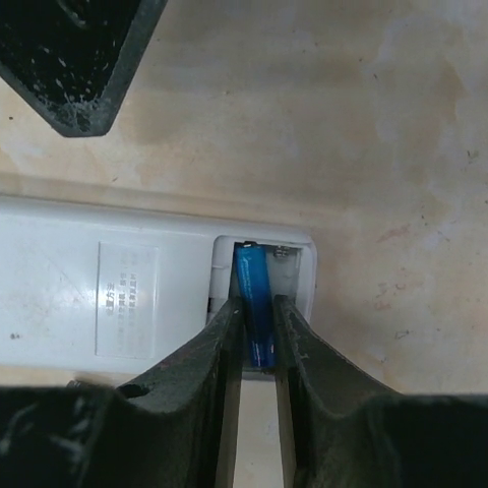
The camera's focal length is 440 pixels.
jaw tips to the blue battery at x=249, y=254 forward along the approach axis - 0.008 m
